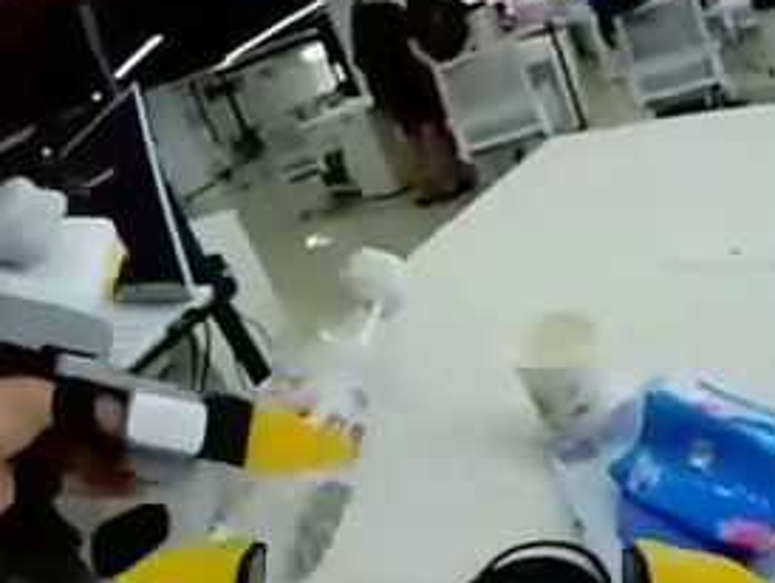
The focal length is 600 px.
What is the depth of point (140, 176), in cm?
60.8
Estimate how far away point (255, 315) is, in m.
2.30
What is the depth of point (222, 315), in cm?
80.3
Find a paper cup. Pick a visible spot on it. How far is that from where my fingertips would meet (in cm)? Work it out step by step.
Where the fingertips would meet: at (484, 532), depth ≈ 12.8 cm
Paper cup: at (555, 363), depth ≈ 43.2 cm
Ahead = object depth - fingertip depth = 43.2 - 12.8 = 30.4 cm
Right of the fingertips ≈ 7.8 cm
Down from the fingertips ≈ 0.0 cm
Total distance = √(ahead² + right² + down²) = √(30.4² + 7.8² + 0.0²) = 31.4 cm
